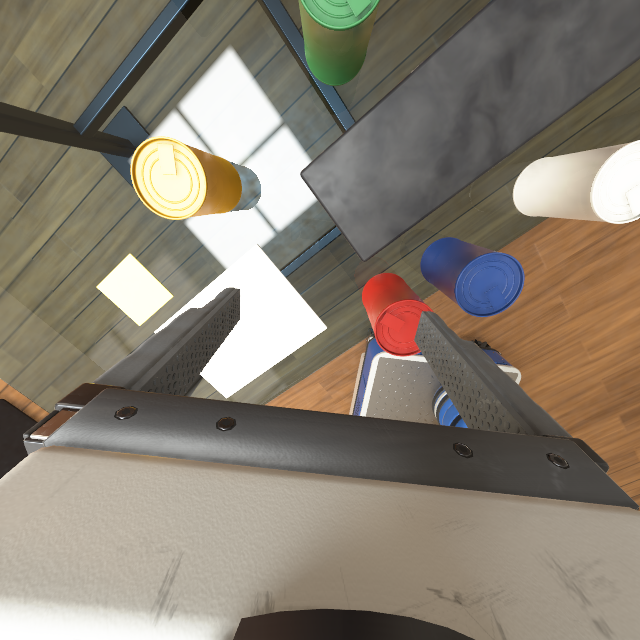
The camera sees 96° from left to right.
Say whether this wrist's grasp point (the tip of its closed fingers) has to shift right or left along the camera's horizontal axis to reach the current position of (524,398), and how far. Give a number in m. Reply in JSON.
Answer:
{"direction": "right", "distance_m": 0.075}

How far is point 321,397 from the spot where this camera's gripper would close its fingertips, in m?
1.253

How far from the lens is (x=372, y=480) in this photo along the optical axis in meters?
0.060

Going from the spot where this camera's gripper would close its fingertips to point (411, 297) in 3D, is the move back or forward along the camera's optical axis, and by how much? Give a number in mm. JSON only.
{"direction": "forward", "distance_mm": 101}

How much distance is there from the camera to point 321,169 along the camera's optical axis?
0.346 m

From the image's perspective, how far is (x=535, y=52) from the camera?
0.984ft

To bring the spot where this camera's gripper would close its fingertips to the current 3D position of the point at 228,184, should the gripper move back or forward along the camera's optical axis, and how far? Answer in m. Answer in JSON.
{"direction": "forward", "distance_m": 0.111}

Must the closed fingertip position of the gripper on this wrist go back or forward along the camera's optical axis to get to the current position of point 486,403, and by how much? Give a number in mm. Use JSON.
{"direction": "back", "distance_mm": 88}

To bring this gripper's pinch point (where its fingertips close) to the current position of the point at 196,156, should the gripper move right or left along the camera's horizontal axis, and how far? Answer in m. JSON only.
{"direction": "left", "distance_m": 0.115}

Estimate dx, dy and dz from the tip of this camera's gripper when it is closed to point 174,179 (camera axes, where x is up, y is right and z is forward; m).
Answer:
(0.124, -0.139, 0.053)

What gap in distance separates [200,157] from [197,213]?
0.049m

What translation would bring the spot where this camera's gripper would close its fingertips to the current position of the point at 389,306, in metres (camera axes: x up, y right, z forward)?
(0.011, 0.066, 0.093)

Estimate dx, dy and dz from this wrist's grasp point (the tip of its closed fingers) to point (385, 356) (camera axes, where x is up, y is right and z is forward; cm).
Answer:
(-13.0, 22.1, 79.2)

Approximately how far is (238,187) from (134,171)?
0.122 meters

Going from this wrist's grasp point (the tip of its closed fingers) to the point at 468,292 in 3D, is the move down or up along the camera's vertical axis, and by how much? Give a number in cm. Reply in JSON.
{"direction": "up", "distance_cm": 2.5}

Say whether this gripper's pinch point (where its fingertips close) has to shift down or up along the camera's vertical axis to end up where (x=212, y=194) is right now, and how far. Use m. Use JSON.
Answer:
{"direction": "up", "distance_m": 0.119}

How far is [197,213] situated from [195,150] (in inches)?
2.16

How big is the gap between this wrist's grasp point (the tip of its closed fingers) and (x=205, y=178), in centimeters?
17.2

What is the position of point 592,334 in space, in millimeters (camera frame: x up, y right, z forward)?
(-63, 1179, 1244)

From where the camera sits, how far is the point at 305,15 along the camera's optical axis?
22.4 cm
